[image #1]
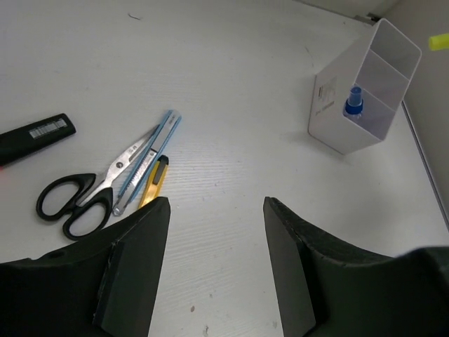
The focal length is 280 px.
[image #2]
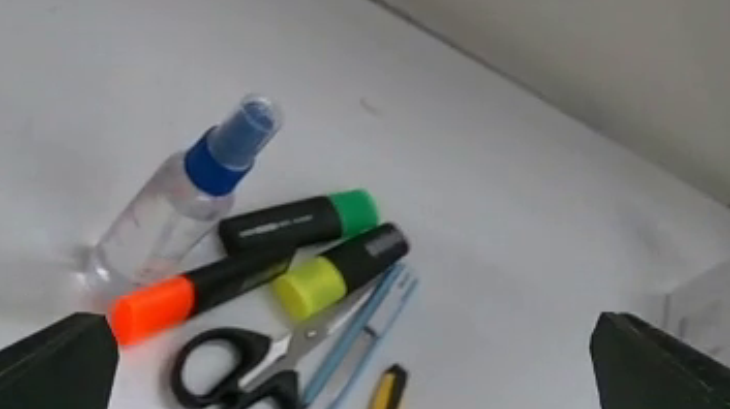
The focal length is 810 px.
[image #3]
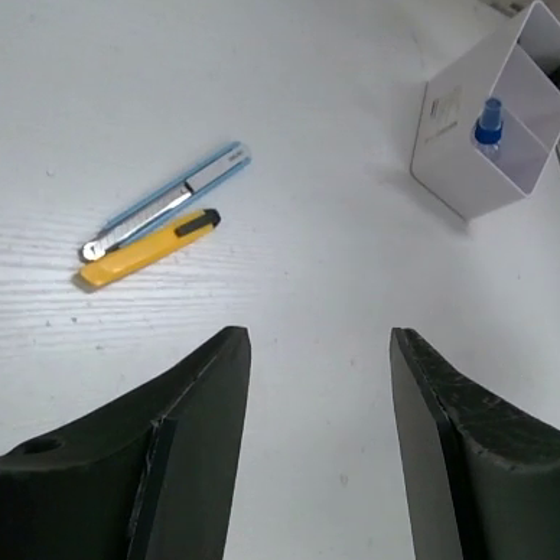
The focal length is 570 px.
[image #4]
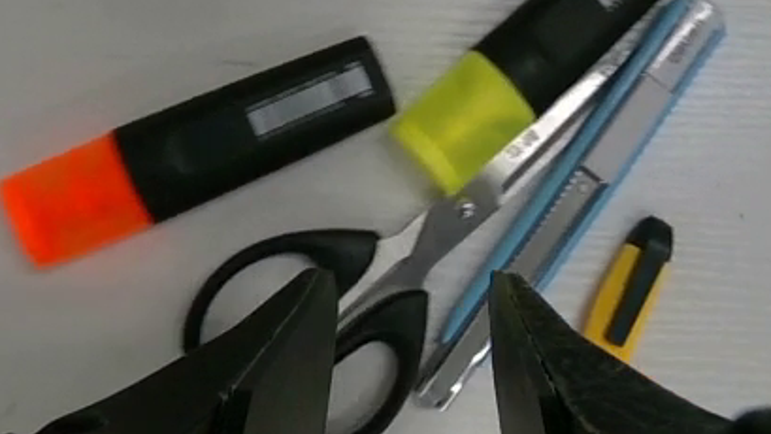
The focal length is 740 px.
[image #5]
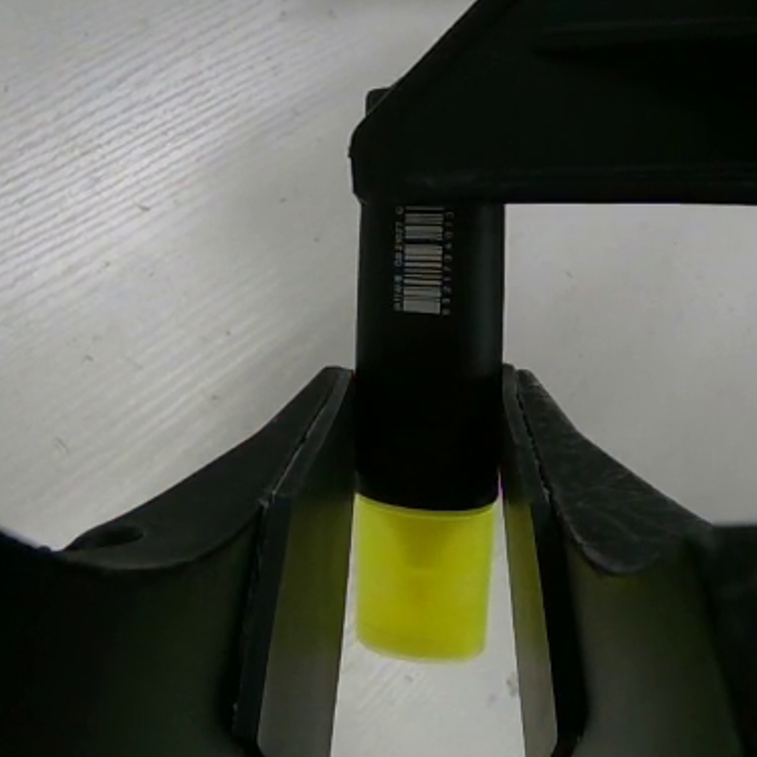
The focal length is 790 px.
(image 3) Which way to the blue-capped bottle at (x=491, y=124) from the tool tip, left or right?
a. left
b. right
b
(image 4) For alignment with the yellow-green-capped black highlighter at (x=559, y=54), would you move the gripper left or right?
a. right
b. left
a
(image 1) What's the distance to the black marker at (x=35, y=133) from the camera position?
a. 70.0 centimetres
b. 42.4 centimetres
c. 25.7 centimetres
c
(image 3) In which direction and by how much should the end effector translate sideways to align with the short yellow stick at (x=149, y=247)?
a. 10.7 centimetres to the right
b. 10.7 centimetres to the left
b
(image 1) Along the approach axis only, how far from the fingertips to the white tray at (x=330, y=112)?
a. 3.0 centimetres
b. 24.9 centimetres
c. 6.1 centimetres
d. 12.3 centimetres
b
